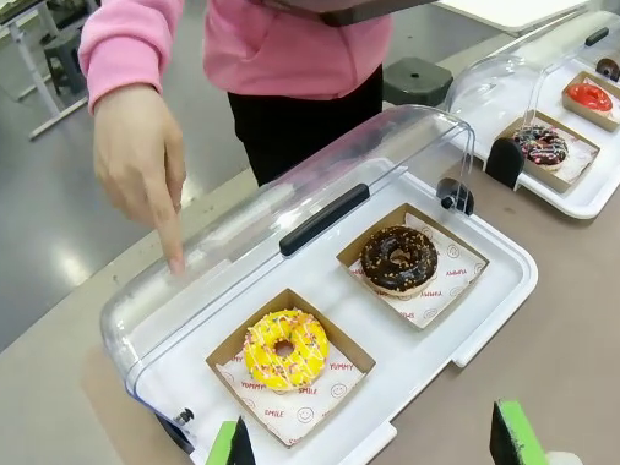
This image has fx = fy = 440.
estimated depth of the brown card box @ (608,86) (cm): 75.7
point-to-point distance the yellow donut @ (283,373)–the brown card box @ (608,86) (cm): 84.3
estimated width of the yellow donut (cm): 9.0
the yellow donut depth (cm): 45.9
